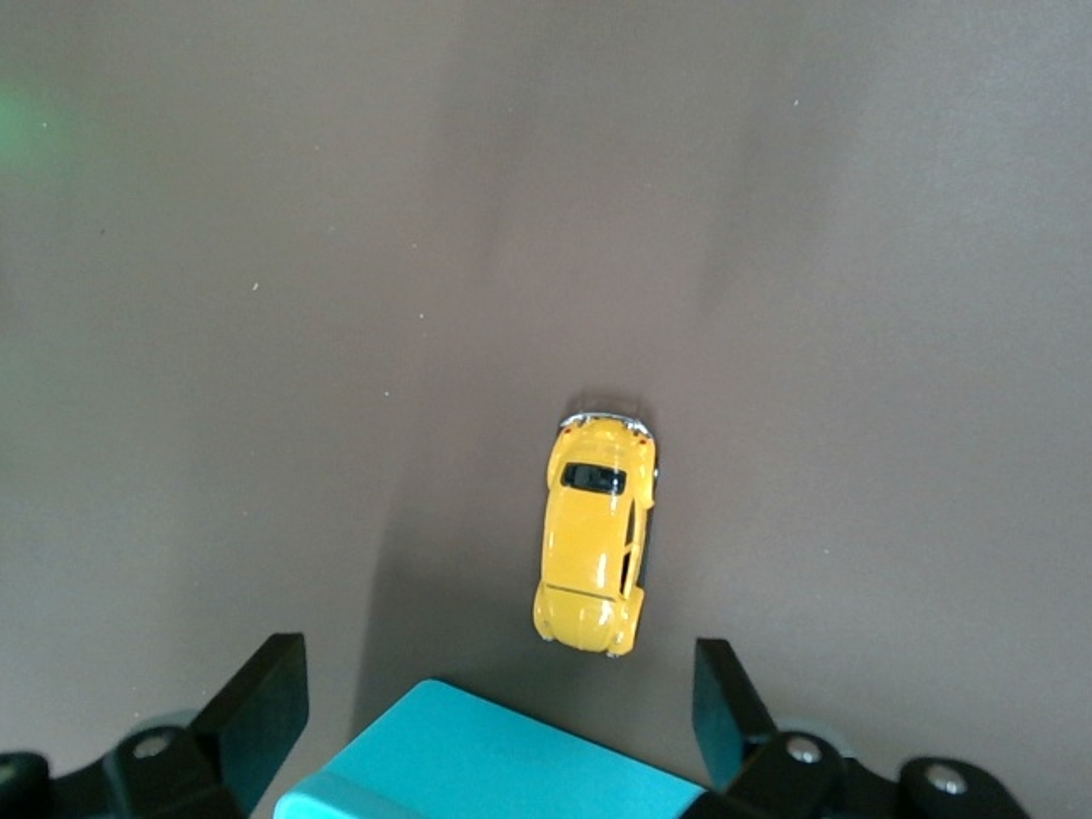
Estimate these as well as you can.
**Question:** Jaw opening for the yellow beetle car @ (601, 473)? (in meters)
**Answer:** 0.045 meters

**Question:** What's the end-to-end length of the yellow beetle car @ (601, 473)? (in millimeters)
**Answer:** 104 millimeters

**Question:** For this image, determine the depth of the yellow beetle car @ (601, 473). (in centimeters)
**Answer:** 26.9 centimeters

